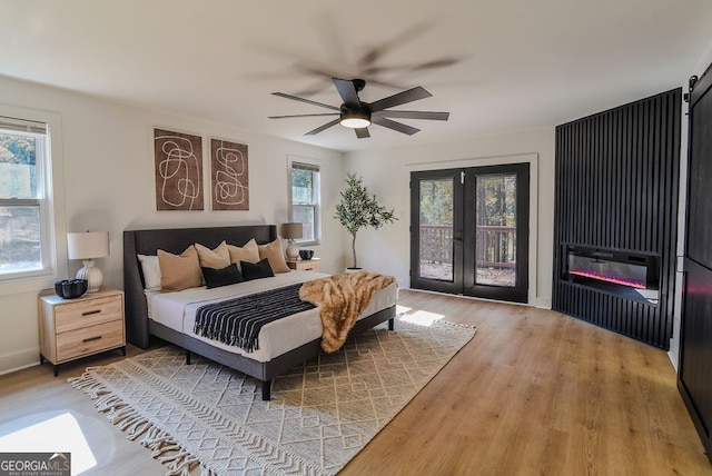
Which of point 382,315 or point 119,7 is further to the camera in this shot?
point 382,315

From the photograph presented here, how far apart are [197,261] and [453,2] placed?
356 cm

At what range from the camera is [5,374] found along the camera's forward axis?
320 cm

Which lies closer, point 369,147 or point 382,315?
point 382,315

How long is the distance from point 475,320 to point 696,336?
8.00ft

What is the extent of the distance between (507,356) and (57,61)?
4.69 metres

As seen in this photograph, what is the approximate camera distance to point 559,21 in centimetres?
231

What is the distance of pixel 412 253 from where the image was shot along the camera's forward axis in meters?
6.53

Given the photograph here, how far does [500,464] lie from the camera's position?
2051mm

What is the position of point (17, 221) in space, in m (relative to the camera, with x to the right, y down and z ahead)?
(-3.14, -0.15, 3.36)

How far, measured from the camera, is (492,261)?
5.71 metres

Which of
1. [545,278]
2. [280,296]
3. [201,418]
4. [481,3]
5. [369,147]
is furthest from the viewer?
[369,147]

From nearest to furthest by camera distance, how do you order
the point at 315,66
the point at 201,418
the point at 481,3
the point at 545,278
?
1. the point at 481,3
2. the point at 201,418
3. the point at 315,66
4. the point at 545,278

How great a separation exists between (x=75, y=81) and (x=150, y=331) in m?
2.46

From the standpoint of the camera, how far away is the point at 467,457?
2.11 metres

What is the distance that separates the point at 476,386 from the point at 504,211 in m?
3.31

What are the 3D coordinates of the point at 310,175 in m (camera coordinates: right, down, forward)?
(-0.82, -1.14, 6.55)

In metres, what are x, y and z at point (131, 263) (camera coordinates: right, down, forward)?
(-2.39, 0.27, 3.86)

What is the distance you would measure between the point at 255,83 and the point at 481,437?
11.1ft

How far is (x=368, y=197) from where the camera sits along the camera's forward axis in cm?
684

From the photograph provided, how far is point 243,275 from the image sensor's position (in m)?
4.40

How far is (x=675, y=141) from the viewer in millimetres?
3539

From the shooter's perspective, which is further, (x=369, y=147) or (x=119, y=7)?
(x=369, y=147)
